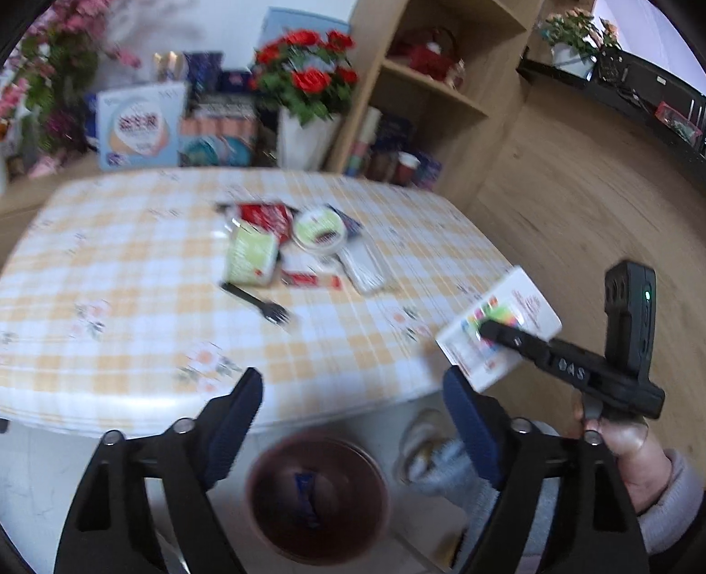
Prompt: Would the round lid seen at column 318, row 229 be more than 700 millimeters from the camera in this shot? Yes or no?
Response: no

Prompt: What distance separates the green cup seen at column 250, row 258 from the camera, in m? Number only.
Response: 0.313

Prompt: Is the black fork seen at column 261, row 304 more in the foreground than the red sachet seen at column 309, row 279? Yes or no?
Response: yes

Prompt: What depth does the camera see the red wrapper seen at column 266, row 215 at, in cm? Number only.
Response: 42.0

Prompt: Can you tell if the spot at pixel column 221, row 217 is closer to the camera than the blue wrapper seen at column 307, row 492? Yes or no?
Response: yes

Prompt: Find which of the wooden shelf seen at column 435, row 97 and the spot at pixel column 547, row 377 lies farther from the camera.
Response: wooden shelf seen at column 435, row 97

